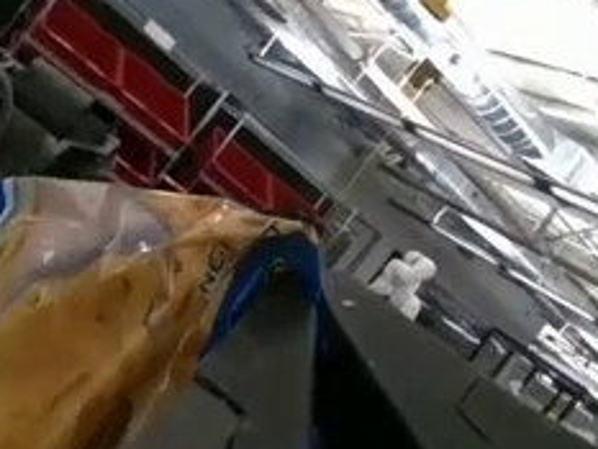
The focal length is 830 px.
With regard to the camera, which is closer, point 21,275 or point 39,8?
point 21,275

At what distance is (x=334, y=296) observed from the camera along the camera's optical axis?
0.098 meters

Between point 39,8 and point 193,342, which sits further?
point 39,8

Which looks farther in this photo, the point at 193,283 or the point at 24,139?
the point at 24,139

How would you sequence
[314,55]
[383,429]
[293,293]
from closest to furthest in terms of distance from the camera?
[383,429], [293,293], [314,55]

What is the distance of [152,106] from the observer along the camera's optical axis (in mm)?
4651

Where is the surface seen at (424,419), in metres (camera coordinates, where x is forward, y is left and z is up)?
(0.069, -0.010, -0.015)

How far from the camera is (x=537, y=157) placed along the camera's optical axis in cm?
549.9

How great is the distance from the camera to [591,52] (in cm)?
454.8

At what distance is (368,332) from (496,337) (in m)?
5.553

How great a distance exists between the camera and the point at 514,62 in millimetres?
5155

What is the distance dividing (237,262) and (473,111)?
540.8 centimetres

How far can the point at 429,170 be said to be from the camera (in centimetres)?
540.9

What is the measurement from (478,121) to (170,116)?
6.555 ft

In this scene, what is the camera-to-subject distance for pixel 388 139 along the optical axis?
5420 millimetres

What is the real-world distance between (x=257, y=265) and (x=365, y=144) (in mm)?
5361

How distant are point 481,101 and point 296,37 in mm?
1225

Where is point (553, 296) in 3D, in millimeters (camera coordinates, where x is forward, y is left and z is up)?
(5458, -1589, -442)

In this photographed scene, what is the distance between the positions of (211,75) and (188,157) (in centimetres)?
58.1

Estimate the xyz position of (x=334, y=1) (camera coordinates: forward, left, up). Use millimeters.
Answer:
(5099, -215, 1388)

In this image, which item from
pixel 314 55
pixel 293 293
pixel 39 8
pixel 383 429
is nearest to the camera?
pixel 383 429

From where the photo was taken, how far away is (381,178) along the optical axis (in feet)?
17.809

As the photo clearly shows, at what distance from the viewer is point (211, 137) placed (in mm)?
4888
